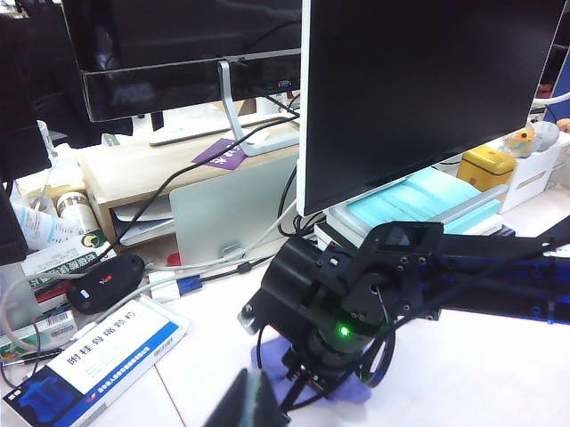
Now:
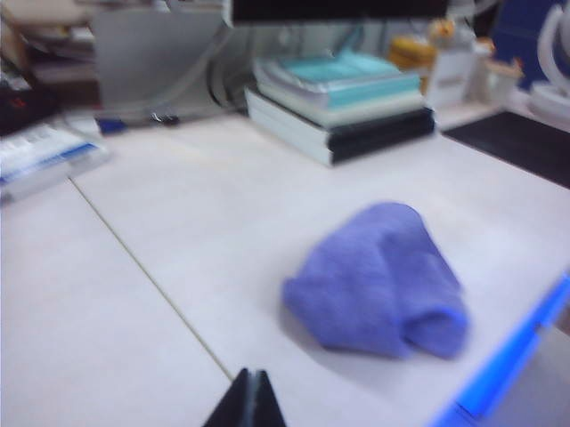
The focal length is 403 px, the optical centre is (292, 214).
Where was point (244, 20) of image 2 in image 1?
[316, 205]
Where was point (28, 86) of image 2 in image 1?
[114, 254]
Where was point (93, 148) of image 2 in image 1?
[174, 327]
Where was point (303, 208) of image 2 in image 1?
[383, 399]
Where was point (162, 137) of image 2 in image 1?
[235, 287]
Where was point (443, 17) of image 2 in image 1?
[523, 127]
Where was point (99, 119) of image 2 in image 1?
[179, 279]
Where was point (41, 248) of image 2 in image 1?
out of view
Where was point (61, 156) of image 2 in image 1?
[146, 345]
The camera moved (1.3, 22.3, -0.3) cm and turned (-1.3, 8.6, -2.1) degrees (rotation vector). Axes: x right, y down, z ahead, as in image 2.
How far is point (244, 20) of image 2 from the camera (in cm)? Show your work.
In image 1: (316, 205)
Lens distortion: small
Without the rotation = (316, 205) rotated by (1.3, -8.6, 2.1) degrees = (256, 196)
Parallax in y = 196 - 20 = 176 px
Pixels from centre = 196 - 214 = -18 px
Depth = (focal length * move down - pixels from centre * move ahead) / parallax = (403 * 22.3 - (-18) * (-0.3)) / 176 = (8986.9 - 5.4) / 176 = 8981.5 / 176 = 51.0 cm
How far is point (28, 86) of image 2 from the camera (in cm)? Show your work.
In image 1: (114, 254)
Lens distortion: small
Without the rotation = (114, 254) rotated by (1.3, -8.6, 2.1) degrees = (35, 239)
Parallax in y = 239 - 86 = 153 px
Pixels from centre = 239 - 214 = 25 px
Depth = (focal length * move down - pixels from centre * move ahead) / parallax = (403 * 22.3 - 25 * (-0.3)) / 153 = (8986.9 - (-7.5)) / 153 = 8994.4 / 153 = 58.8 cm
